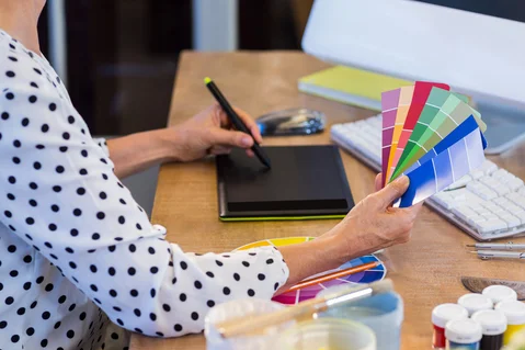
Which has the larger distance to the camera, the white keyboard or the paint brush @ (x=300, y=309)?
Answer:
white keyboard
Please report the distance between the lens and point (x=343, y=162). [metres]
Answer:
2.23
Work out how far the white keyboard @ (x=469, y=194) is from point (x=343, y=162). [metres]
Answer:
0.27
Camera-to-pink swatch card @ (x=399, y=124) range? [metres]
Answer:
1.90
